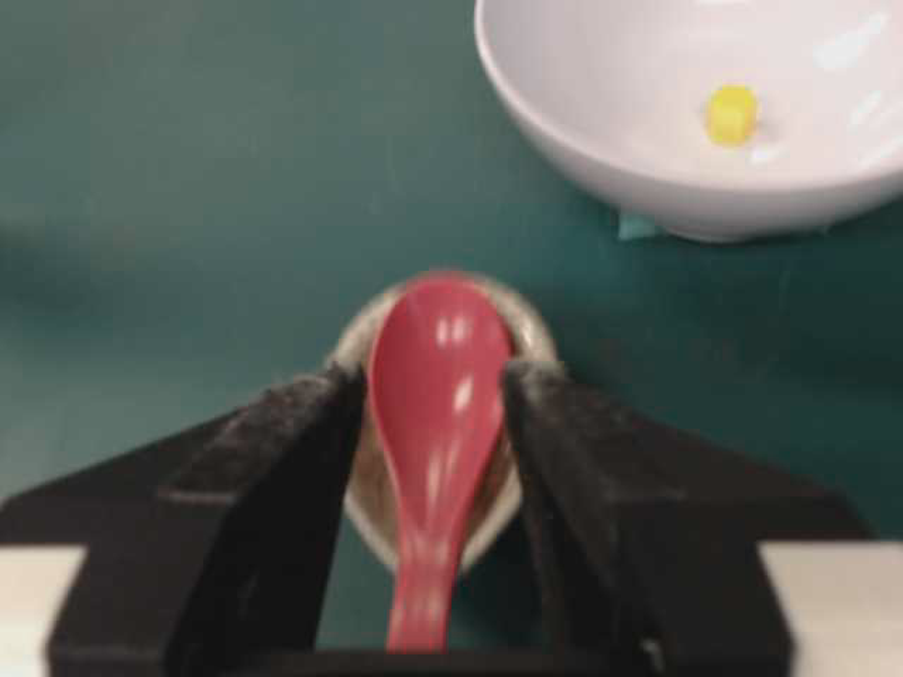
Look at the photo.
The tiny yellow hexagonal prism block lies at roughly 0.295 m from the camera.
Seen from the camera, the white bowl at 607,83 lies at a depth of 0.314 m.
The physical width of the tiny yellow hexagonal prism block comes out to 0.015 m.
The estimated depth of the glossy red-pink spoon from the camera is 0.257 m.
